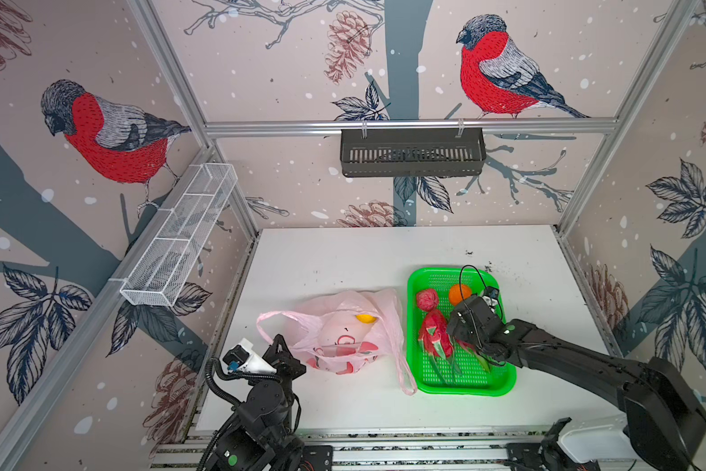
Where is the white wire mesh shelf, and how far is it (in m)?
(175, 238), 0.795 m
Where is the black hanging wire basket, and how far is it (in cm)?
(382, 152), 110.3 cm
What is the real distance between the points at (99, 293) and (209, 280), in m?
0.395
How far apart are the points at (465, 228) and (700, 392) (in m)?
0.785
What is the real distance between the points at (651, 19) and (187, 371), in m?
1.486
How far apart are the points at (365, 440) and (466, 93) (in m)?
0.967
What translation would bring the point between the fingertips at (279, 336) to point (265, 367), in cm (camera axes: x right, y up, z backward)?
0.9, -3.6, 10.4
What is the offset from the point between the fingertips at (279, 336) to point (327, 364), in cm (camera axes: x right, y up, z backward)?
10.0, -7.4, -3.4
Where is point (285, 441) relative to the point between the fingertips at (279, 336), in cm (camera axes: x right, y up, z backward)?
3.8, -19.5, 7.0
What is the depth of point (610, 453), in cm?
54.0
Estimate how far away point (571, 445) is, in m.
0.614
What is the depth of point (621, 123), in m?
0.942
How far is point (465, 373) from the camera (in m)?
0.883
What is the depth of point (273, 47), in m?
0.836
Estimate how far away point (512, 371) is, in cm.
79.2
